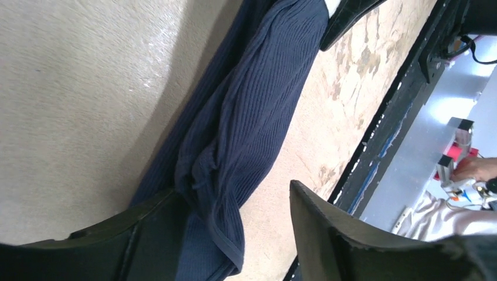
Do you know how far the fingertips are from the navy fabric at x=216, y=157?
34 mm
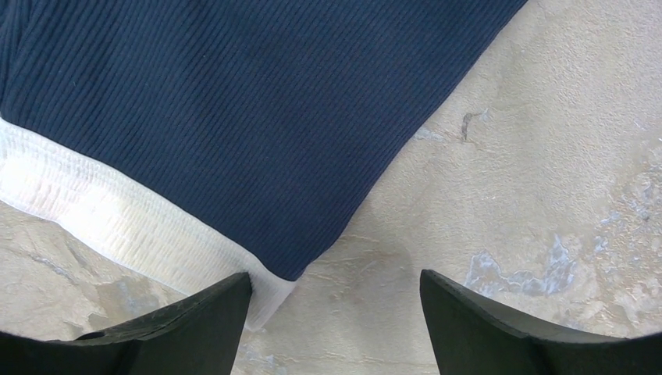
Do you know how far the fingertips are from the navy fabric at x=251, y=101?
78 mm
